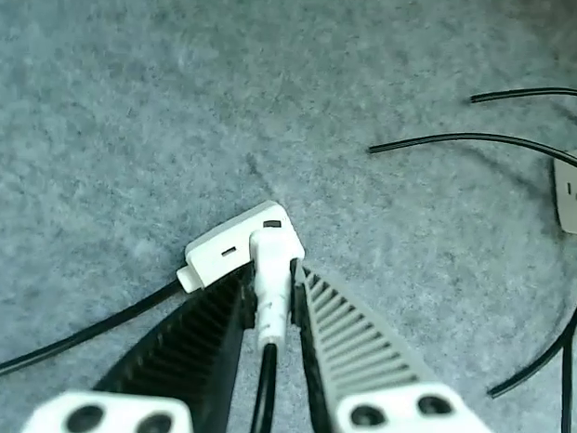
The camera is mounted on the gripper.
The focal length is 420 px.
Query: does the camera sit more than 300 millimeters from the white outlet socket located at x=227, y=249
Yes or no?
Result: No.
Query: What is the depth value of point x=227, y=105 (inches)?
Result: It's roughly 7.7 inches from the lens.
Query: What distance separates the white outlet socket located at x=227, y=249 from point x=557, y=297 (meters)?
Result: Estimated: 0.227 meters.
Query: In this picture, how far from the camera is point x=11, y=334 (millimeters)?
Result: Point x=11, y=334 sits about 178 millimeters away.
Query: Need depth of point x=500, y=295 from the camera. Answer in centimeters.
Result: I'd say 26.1 centimeters.
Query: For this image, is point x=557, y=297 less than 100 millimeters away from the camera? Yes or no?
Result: No.
